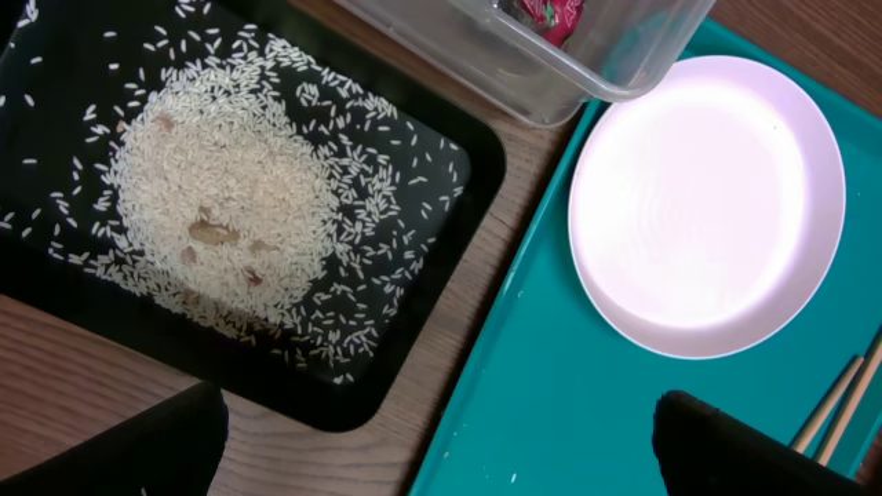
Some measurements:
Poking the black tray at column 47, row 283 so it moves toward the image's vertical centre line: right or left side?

left

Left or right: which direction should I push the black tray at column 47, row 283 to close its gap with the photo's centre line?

right

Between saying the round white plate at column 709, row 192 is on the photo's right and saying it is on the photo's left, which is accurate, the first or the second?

the first

